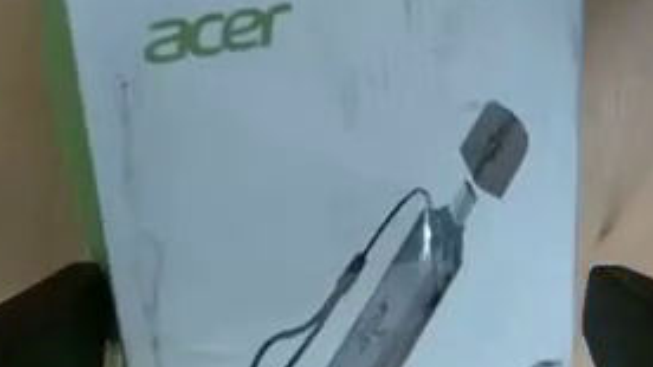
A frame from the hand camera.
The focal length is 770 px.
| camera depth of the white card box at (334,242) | 0.11 m. |
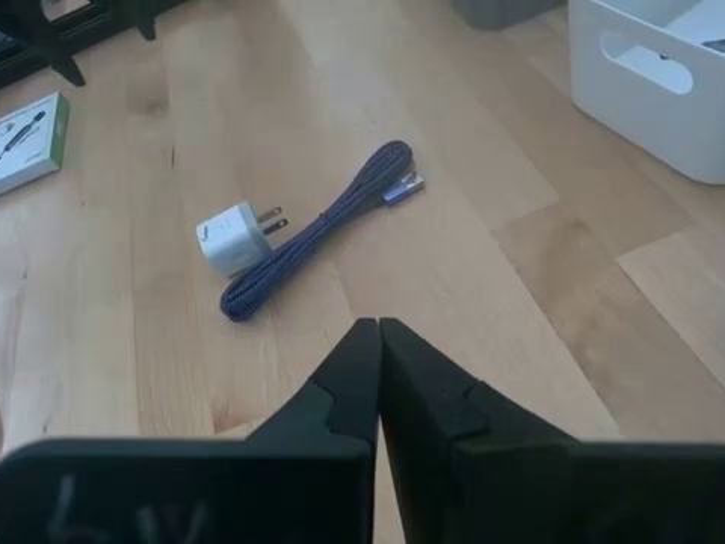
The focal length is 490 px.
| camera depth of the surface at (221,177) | 0.38 m. |
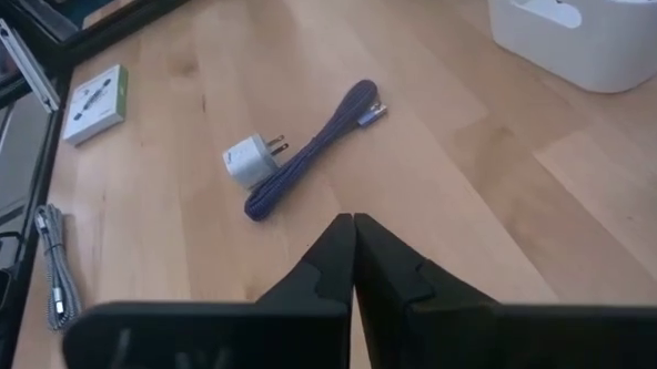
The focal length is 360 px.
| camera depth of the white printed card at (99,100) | 0.47 m. |
